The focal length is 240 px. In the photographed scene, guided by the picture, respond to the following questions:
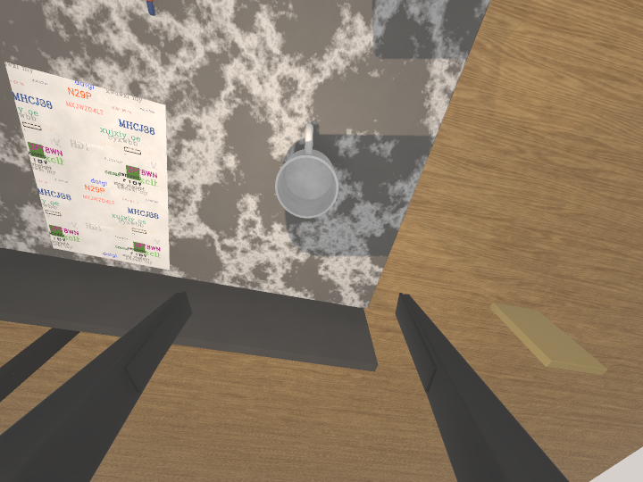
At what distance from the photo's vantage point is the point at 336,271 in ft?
1.599

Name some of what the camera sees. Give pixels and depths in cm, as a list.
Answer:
- mug [307,181]: 40.2 cm

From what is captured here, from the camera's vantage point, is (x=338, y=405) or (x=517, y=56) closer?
(x=517, y=56)

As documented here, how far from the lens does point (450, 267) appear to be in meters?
1.591

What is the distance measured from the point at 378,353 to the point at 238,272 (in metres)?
1.796

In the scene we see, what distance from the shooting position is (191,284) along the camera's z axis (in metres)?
0.529

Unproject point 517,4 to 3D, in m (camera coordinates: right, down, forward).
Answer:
(0.831, -1.005, 1.015)

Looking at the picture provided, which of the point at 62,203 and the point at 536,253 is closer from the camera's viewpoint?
the point at 62,203

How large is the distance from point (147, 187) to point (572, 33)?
1763 mm

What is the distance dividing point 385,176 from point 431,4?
0.222 metres

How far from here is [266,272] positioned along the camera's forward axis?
48.5 cm

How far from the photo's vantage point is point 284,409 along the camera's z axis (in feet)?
7.393

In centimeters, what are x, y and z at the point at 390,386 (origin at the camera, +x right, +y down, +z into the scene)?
(61.7, 130.2, 213.5)

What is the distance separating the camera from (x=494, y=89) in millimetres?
1150

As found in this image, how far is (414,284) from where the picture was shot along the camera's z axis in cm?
164.6

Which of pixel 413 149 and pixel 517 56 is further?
pixel 517 56

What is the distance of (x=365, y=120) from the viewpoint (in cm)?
36.8

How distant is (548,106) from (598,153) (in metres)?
0.429
